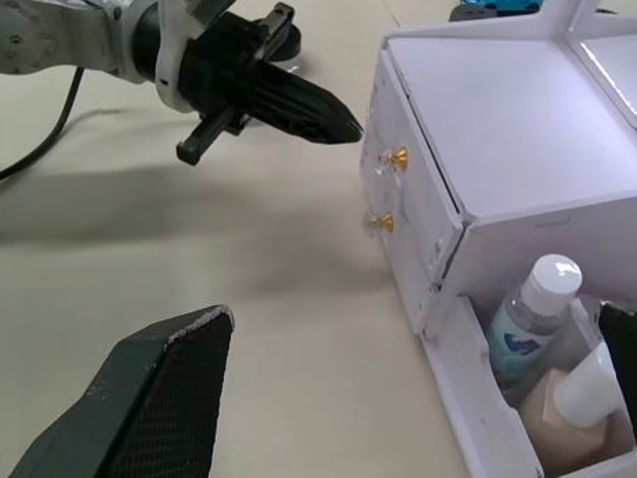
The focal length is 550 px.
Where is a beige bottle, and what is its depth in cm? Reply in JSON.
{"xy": [565, 413], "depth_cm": 24.9}
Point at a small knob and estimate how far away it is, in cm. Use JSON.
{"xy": [393, 159], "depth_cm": 32.6}
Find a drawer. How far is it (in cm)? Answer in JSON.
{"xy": [430, 213], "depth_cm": 29.5}
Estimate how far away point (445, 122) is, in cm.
30.0
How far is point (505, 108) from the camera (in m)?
0.316
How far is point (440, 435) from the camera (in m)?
0.320
